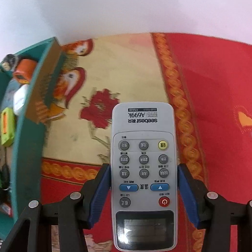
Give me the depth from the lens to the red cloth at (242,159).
approx. 0.139 metres

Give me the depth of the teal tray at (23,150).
approx. 0.151 metres

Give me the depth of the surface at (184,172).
approx. 0.095 metres

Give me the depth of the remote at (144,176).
approx. 0.105 metres

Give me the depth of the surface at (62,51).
approx. 0.235 metres

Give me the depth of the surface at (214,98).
approx. 0.172 metres

